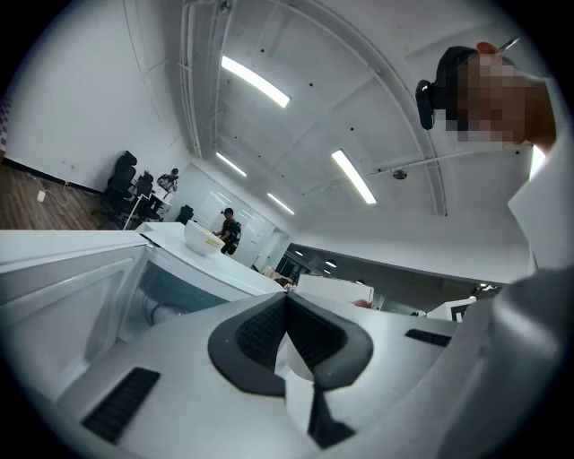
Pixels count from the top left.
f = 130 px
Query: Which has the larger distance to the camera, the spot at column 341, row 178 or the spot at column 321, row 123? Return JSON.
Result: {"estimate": "spot at column 341, row 178"}
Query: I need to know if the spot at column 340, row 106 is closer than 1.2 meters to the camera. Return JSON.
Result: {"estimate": false}
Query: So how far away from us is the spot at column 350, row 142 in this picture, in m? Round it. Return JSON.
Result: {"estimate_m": 2.3}
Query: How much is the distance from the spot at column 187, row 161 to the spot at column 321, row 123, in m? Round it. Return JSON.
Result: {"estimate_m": 4.8}
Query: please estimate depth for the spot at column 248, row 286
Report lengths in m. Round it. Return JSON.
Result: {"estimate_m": 0.3}
